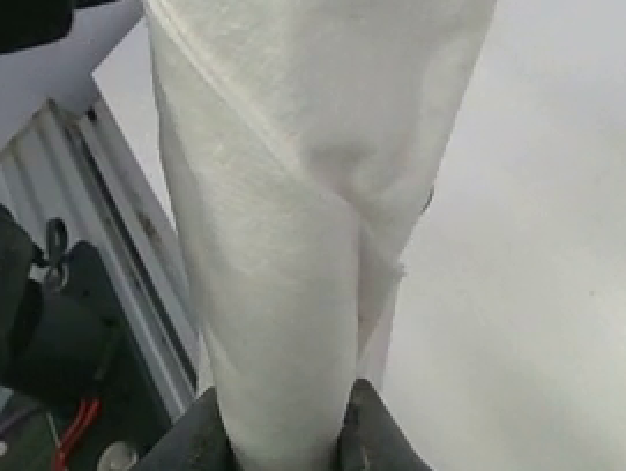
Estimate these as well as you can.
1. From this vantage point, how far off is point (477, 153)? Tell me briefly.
I'd estimate 452 mm.
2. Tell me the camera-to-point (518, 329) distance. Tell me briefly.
About 389 mm from the camera.
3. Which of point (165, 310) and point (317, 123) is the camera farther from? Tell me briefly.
Looks like point (165, 310).
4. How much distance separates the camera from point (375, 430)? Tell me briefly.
Somewhere near 115 mm.
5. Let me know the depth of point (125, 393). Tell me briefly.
Point (125, 393) sits about 519 mm away.
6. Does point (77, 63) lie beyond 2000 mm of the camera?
No
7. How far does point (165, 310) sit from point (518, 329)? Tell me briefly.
I'd say 231 mm.
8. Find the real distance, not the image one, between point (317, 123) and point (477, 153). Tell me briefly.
I'd say 365 mm.
